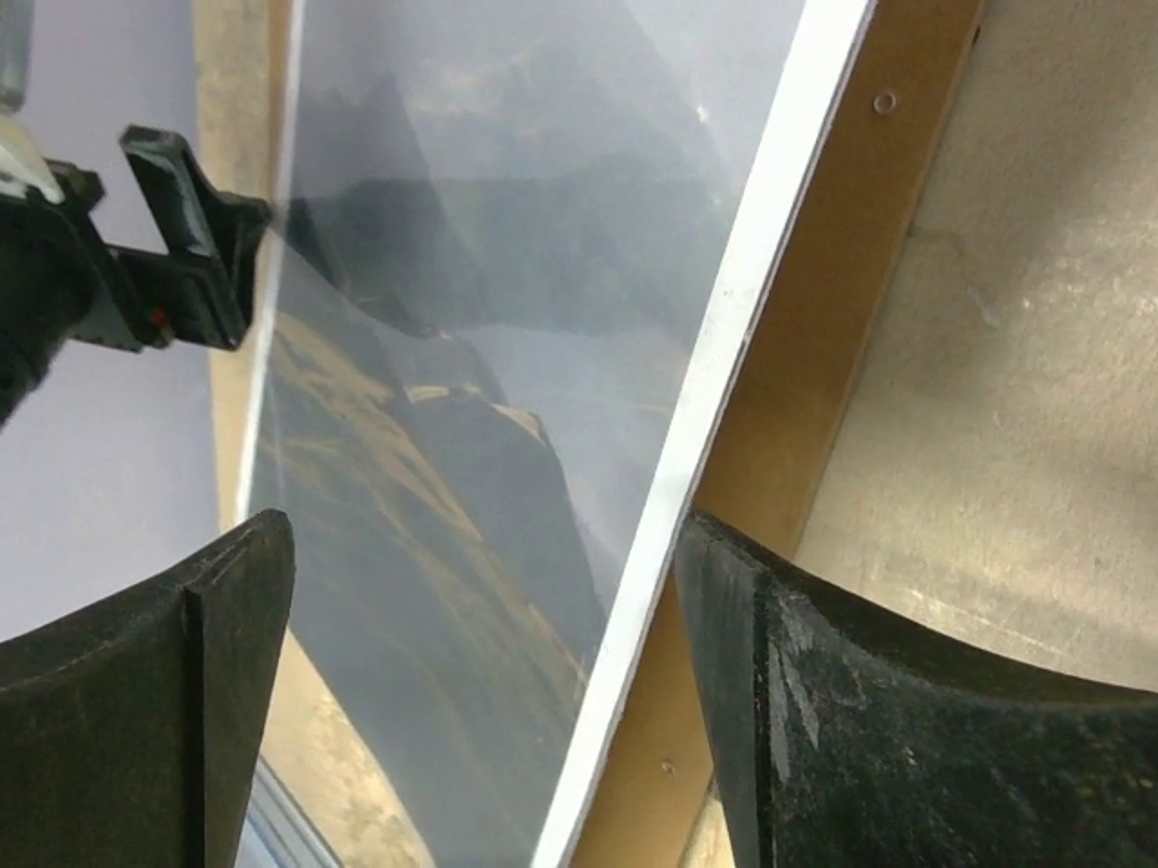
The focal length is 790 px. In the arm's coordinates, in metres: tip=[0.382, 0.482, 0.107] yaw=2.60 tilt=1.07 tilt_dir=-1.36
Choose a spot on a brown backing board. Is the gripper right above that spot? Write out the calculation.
Brown backing board: at (784, 411)
Where the gripper would land: (746, 464)
Offset right in the image ≈ 0.010 m
Offset up in the image ≈ 0.015 m
Image right, in the arm's axes = (cos(yaw), sin(yaw)) = (cos(2.60), sin(2.60)) = (-0.857, 0.516)
Image up, in the arm's axes = (-sin(yaw), cos(yaw)) = (-0.516, -0.857)
Move = offset right · image right + offset up · image up = 0.010 · (-0.857, 0.516) + 0.015 · (-0.516, -0.857) = (-0.016, -0.008) m
Goal = tip + move = (0.382, 0.482) + (-0.016, -0.008) = (0.366, 0.474) m
Distance to move = √((-0.016)² + (-0.008)²) = 0.018 m
Lined up (within 0.02 m)? 0.018 < 0.02, so yes
